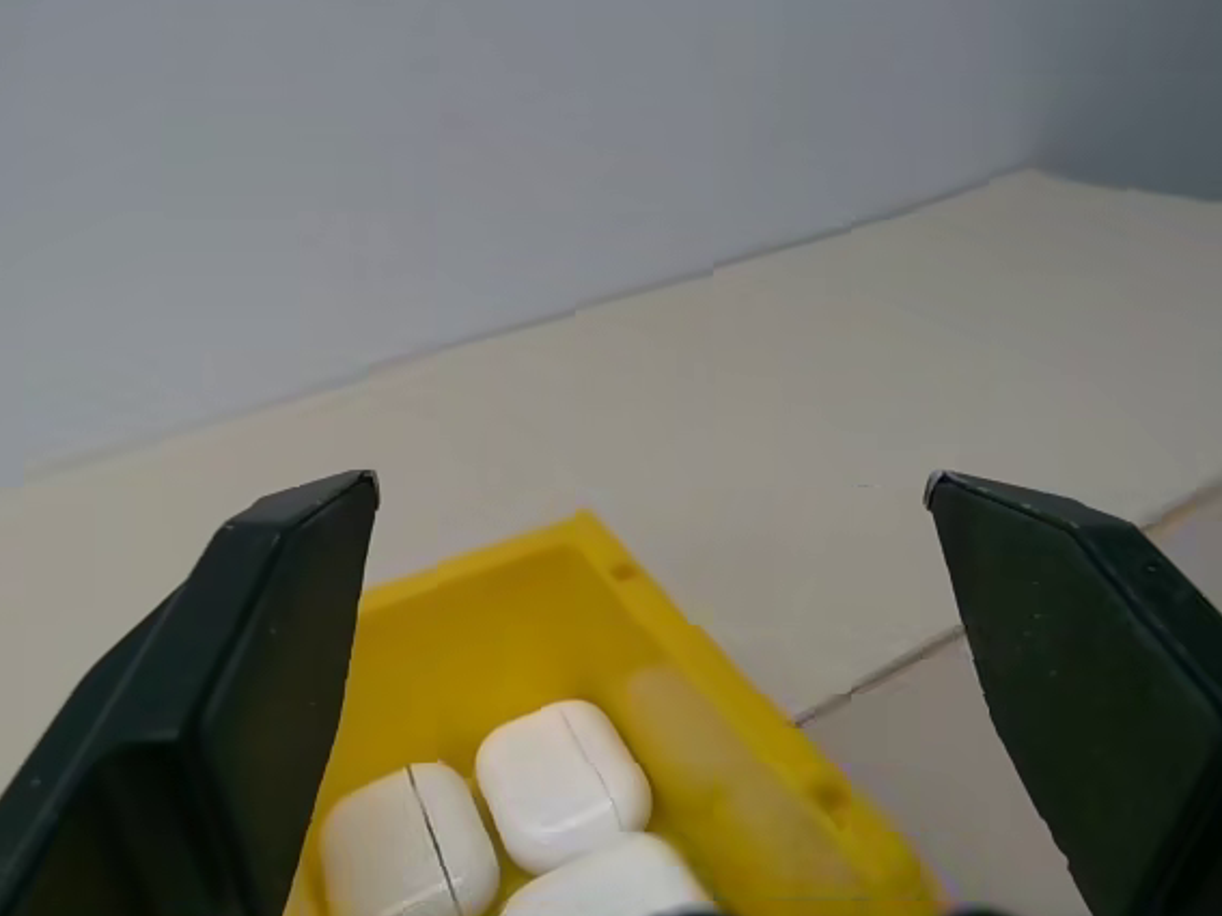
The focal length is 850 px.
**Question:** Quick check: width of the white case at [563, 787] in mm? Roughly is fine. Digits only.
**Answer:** 41

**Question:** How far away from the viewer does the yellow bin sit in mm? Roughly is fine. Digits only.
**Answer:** 258

